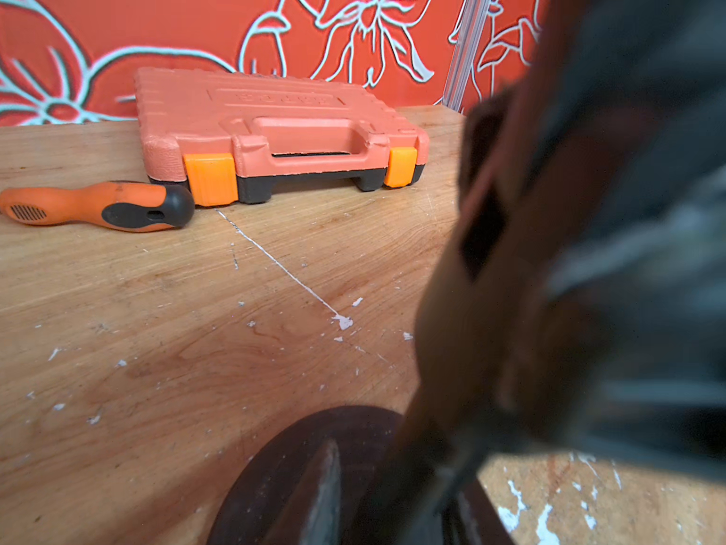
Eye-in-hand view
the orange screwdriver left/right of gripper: left
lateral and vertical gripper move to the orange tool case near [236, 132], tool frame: 125 millimeters left; 67 millimeters up
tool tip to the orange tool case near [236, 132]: 262 millimeters
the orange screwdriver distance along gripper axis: 152 millimeters
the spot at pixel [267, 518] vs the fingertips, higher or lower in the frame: lower
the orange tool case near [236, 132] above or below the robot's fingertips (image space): above
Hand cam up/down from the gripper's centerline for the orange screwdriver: up
